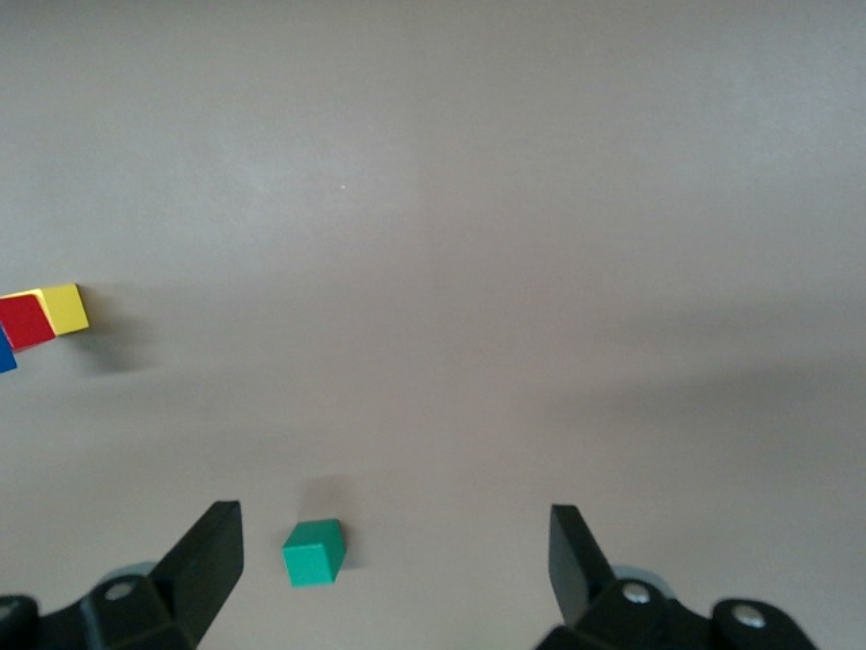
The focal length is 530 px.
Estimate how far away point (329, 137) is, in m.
0.51
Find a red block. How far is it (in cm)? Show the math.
Location: (25, 324)
Edge pixels: (11, 297), (35, 344)
Size in pixels = sqrt((35 - 11)**2 + (344 - 297)**2) = 53 px
Physical size ~ 4.9 cm
Distance from the camera = focal length * physical size / size in pixels = 530 * 4.9 / 53 = 49.0 cm
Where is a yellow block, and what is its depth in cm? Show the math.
Location: (61, 304)
Edge pixels: (44, 287), (53, 329)
Size in pixels = sqrt((53 - 44)**2 + (329 - 287)**2) = 43 px
Physical size ~ 4.4 cm
Distance from the camera = focal length * physical size / size in pixels = 530 * 4.4 / 43 = 54.2 cm
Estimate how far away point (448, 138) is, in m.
0.50
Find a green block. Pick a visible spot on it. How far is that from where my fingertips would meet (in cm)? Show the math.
Where the fingertips would meet: at (401, 517), depth ~ 16.4 cm
Green block: at (314, 549), depth ~ 55.3 cm
Forward = object depth - fingertip depth = 55.3 - 16.4 = 38.9 cm
Right of the fingertips ~ -11.8 cm
Down from the fingertips ~ 17.6 cm
Total distance = sqrt(forward**2 + right**2 + down**2) = sqrt(38.9**2 + (-11.8)**2 + 17.6**2) = 44.3 cm
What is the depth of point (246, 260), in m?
0.55
